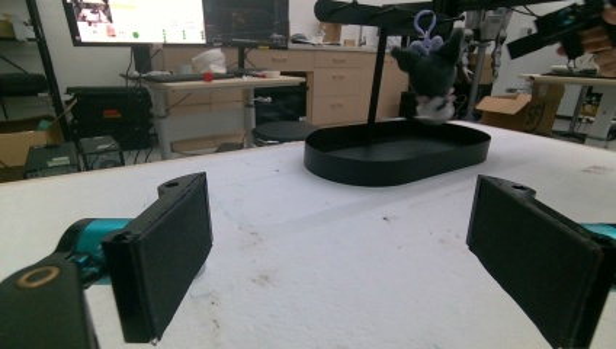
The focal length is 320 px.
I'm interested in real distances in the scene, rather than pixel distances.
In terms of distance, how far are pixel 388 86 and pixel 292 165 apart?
3.202m

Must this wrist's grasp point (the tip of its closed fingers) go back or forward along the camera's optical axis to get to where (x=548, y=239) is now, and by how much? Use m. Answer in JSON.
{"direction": "back", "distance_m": 0.054}

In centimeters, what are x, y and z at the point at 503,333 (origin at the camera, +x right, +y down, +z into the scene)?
(10.2, 8.3, 16.3)

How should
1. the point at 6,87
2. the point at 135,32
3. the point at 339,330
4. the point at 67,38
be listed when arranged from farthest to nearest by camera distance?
the point at 67,38 → the point at 6,87 → the point at 135,32 → the point at 339,330

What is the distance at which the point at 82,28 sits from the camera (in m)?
1.295

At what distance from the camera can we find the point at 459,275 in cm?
20.7

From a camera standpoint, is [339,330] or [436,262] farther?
[436,262]

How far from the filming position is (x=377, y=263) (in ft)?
0.710

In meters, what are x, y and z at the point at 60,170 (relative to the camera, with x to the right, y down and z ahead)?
(-0.903, -0.014, 1.138)

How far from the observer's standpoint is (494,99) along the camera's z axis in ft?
7.427

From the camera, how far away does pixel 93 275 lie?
0.065 meters

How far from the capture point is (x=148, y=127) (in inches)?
96.36

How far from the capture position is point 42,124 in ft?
6.225

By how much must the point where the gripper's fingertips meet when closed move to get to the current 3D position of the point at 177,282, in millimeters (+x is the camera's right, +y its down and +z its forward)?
(-40, 17, -41)

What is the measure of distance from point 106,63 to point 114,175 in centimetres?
274.6

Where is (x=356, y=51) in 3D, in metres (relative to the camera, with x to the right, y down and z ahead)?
(0.467, -1.189, 3.044)

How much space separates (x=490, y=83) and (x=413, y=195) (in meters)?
3.870

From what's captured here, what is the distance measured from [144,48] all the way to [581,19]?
5.572 ft

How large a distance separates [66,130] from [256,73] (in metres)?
1.472

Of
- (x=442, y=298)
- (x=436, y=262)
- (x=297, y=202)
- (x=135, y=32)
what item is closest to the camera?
(x=442, y=298)

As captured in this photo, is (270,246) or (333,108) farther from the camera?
(333,108)

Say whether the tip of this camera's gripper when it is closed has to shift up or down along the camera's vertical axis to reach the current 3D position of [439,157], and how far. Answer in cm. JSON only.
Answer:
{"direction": "up", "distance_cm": 2.7}

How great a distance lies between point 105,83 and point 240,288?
117.53 inches

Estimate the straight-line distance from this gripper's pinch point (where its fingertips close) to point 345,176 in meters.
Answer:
0.232

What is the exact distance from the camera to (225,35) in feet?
5.857

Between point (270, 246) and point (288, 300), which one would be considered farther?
point (270, 246)

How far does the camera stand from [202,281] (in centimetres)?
19.5
